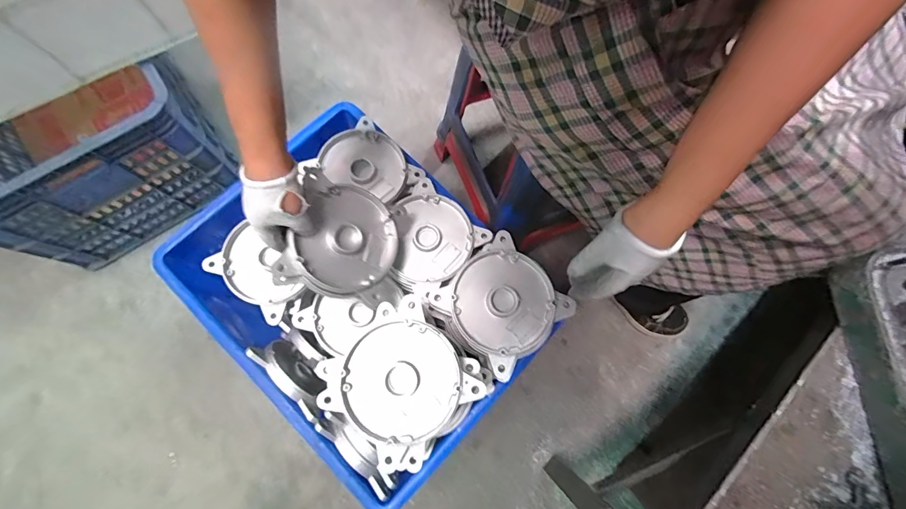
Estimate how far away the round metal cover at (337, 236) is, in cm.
53.1
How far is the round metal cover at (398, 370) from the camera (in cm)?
47.4
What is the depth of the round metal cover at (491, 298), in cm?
55.2
